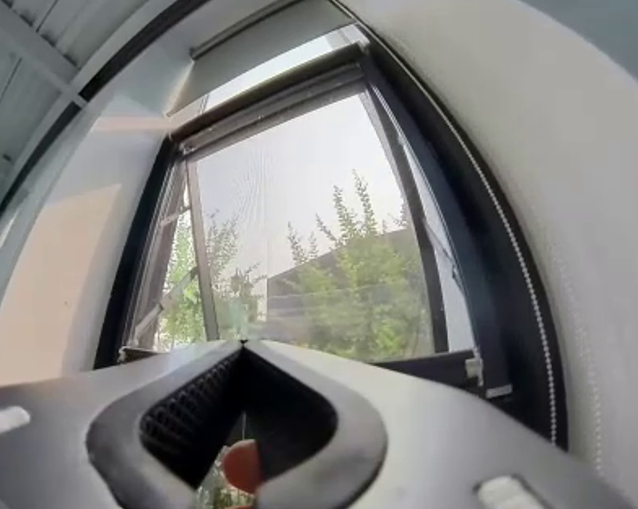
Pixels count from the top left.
- Based on this photo, what's the distance between the spot at (157, 210) and the screen located at (277, 186)? Tell me briefly.
- Close to 37 centimetres.
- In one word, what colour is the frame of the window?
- Black
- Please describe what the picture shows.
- The picture shows a wide-angle view over a grey and black gripper towards a dark-framed window, with green foliage and a bright sky outside.
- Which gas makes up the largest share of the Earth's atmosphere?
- Nitrogen makes up the largest share of the Earth's atmosphere.
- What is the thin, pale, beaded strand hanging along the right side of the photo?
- It is a bead chain of the kind used to operate a window blind.
